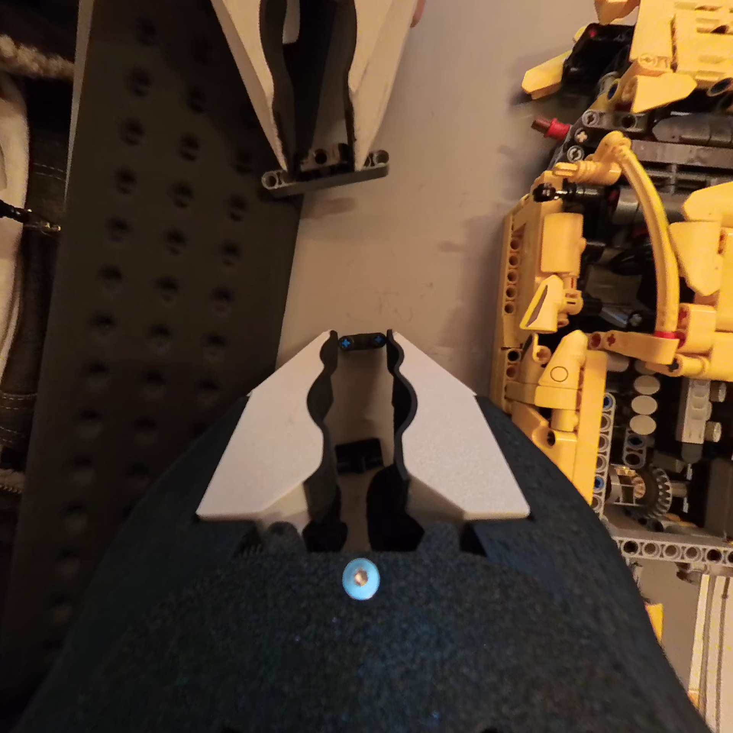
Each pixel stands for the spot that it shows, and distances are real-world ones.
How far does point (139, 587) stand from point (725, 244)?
6.74 inches

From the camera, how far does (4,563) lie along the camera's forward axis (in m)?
0.164

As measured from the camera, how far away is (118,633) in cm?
4.7

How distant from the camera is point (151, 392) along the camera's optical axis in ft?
0.462

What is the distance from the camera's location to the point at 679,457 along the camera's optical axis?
0.389 feet

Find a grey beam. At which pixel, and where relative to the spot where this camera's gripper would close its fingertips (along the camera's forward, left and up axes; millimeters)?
(325,174), offset (-23, 17, 65)

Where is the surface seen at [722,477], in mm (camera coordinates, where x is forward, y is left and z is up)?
(130, -151, -47)

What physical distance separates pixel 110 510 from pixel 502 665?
171mm

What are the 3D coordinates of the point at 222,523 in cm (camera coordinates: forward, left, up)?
(6.2, 2.9, -3.1)

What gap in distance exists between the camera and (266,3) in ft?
0.314

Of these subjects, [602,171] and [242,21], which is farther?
[602,171]

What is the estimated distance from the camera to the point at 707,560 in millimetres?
120

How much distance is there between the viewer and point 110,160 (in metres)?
0.135

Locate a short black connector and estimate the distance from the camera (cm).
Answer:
[362,341], 14.8 cm

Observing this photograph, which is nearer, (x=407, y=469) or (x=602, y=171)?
(x=407, y=469)

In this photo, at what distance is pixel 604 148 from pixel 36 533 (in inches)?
11.38

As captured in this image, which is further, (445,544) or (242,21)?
(242,21)

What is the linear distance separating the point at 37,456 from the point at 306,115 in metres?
0.202

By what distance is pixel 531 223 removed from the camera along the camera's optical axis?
0.133 m
